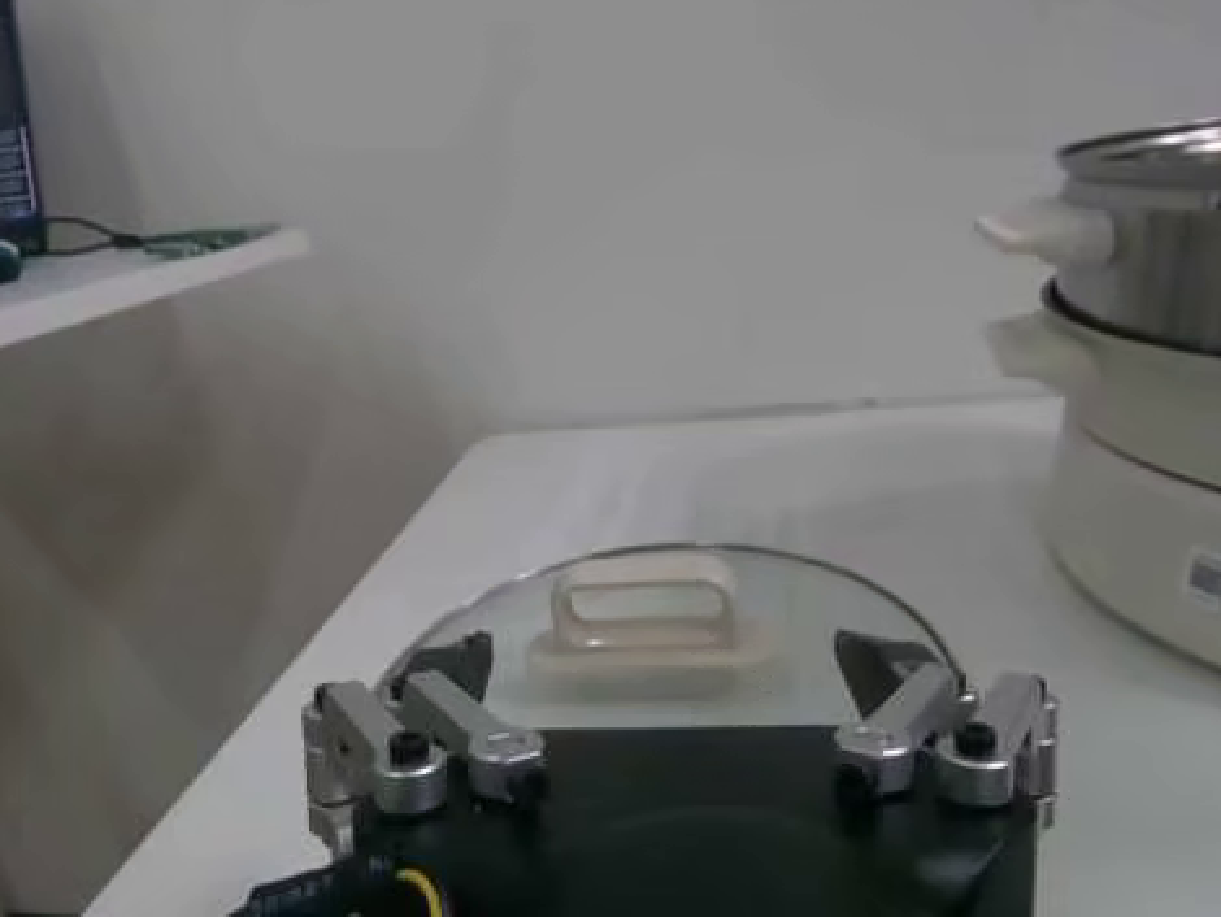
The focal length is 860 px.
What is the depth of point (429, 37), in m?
0.698
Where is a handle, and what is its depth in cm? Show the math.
Position in the image: (1061, 232)
Edges: (996, 216), (1114, 249)
Size in pixels = √((1114 − 996)² + (249 − 216)²) = 123 px
Physical size ≈ 5.7 cm
Distance from the camera = focal length × physical size ÷ size in pixels = 860 × 5.7 ÷ 123 = 39.9 cm
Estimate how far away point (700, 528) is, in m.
0.575
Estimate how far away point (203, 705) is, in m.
0.986
